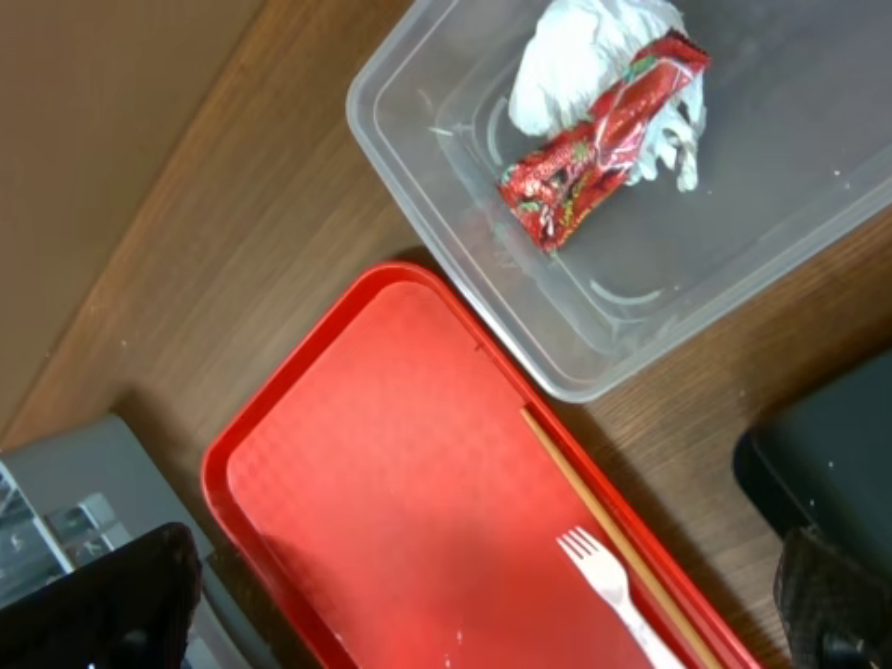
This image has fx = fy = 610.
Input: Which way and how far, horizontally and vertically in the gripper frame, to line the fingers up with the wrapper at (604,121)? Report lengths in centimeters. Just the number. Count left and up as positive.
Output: -5.5, 4.3
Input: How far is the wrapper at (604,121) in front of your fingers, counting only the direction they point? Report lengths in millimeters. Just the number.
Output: 232
